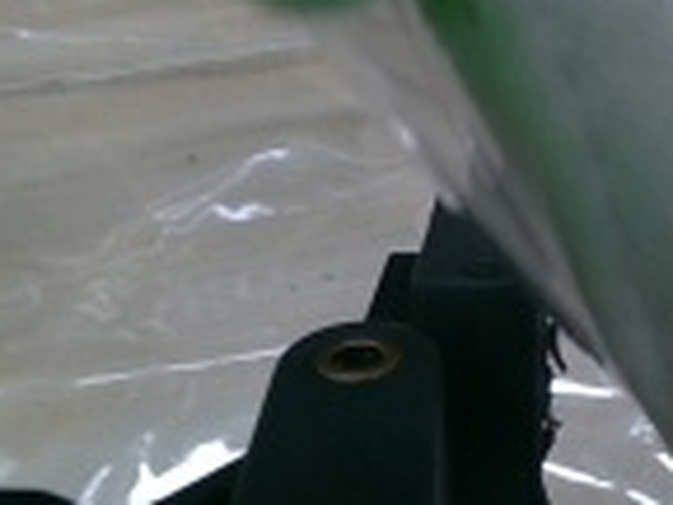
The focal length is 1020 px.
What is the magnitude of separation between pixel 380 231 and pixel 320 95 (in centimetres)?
4.9

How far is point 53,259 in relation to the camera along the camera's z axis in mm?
266

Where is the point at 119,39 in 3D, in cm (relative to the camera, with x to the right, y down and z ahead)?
(-6.0, -6.1, 30.4)

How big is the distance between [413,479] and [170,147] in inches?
8.87

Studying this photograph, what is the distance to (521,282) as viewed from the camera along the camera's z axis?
8.1cm

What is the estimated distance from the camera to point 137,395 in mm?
243

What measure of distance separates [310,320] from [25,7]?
140 millimetres

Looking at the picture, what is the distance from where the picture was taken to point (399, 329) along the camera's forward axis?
79 mm

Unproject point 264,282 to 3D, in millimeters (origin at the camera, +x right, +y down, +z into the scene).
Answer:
(-16, 7, 254)

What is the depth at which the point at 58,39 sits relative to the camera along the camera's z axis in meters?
0.307

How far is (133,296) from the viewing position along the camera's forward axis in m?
0.257

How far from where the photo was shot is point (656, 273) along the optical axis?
7.3cm

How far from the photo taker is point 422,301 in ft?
0.271

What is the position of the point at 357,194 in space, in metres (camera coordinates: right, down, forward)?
(0.006, -0.015, 0.264)

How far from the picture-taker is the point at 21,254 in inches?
10.57

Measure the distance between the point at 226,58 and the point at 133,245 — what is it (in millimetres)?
63
